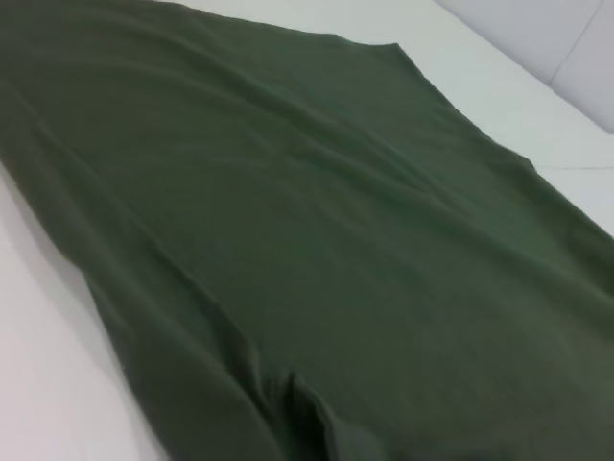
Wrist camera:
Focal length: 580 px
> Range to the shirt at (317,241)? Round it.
~14 inches
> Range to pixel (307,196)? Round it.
~15 inches
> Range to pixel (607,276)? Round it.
~17 inches
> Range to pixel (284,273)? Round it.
~13 inches
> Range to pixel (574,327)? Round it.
~15 inches
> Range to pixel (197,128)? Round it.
~16 inches
